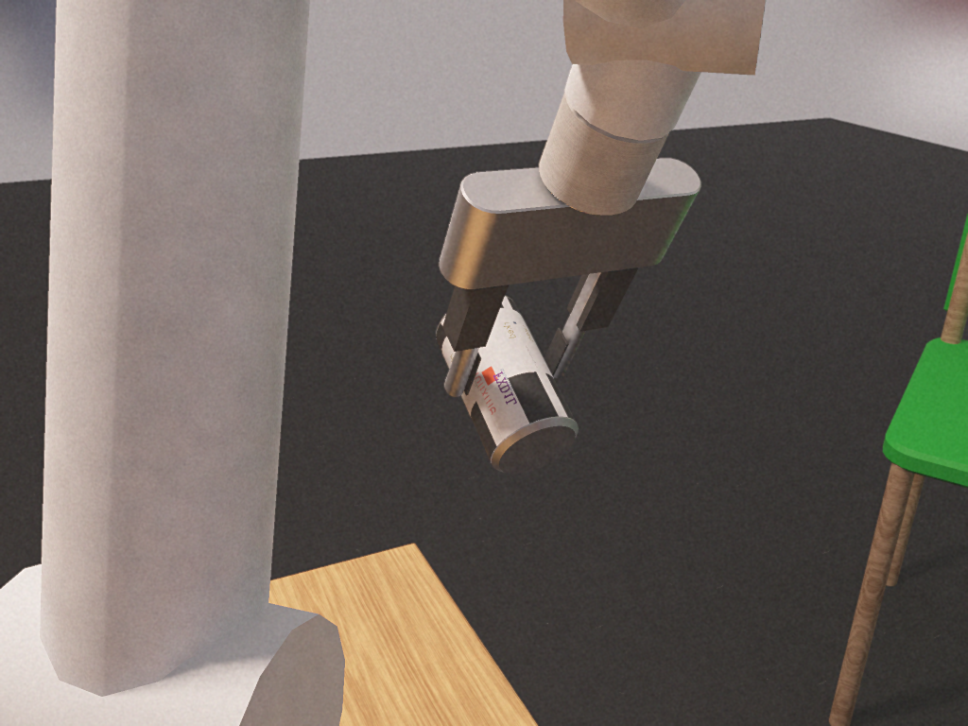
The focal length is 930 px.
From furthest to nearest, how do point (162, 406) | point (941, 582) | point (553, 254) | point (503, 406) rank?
point (941, 582), point (503, 406), point (553, 254), point (162, 406)

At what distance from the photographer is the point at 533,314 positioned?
2.70 m

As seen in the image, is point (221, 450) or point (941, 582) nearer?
point (221, 450)

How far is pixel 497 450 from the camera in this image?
63.0 cm

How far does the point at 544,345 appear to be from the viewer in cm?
250.2

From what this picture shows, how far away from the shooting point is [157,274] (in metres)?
0.23

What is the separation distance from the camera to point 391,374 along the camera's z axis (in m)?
2.32

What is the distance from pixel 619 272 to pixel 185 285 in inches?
16.07

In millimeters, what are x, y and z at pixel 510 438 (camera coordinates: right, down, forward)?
(18, 50, 622)

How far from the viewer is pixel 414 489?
6.070 feet

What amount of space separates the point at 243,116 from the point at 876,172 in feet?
15.43

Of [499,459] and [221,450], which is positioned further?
[499,459]

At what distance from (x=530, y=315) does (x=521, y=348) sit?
2.04 meters

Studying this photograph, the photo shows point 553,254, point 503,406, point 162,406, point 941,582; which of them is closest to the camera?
point 162,406

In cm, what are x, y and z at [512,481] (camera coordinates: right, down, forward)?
(5.9, 24.1, 188.4)

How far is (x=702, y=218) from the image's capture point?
11.955ft

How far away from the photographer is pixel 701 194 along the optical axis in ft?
13.07

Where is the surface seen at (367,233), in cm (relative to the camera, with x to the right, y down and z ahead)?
(-42.4, -46.8, 336.5)

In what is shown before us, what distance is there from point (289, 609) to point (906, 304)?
291.3 cm

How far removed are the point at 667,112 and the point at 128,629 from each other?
351mm

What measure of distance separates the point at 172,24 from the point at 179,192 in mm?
38

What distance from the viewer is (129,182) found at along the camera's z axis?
220 mm
